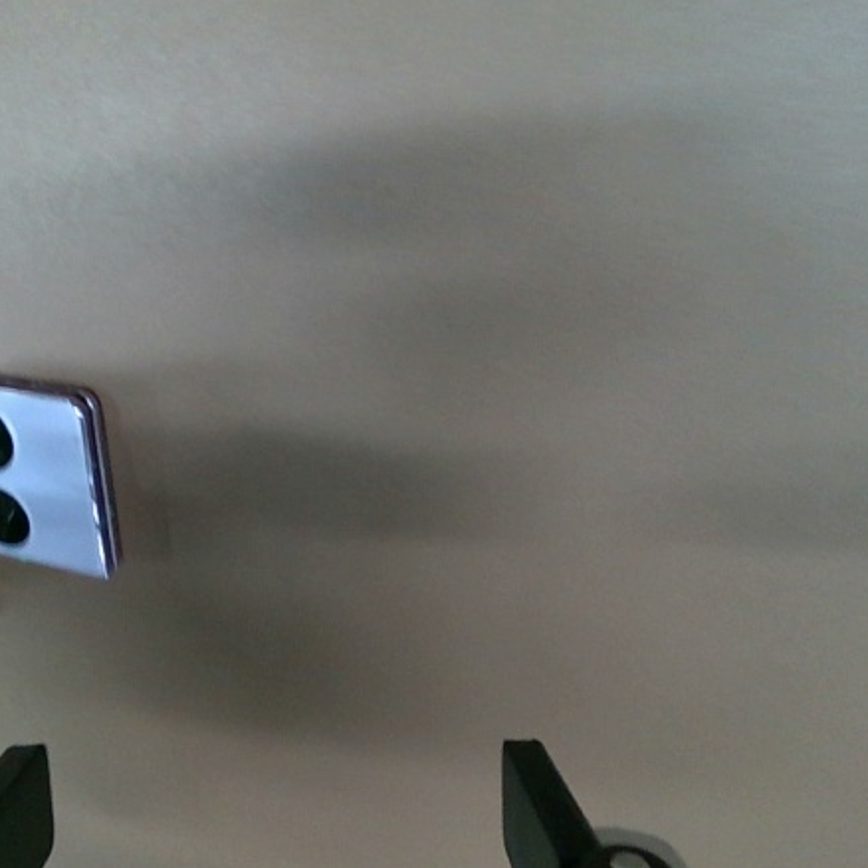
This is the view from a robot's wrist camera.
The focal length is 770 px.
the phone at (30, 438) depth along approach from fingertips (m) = 0.169
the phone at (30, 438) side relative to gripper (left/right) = left
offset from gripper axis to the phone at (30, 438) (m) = left 0.114, then up 0.057
